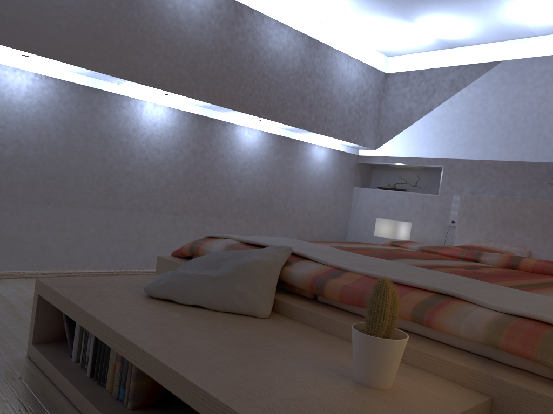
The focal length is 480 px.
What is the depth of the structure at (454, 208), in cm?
447.8
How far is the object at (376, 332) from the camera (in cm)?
122.1
